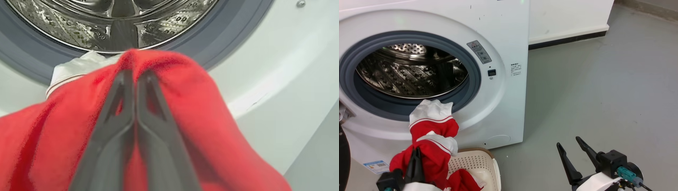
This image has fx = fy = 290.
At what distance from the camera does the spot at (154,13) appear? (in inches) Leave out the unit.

27.1

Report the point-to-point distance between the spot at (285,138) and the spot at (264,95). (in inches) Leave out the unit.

4.1

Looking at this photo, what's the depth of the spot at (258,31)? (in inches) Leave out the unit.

13.2

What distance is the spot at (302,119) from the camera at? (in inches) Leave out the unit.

16.6

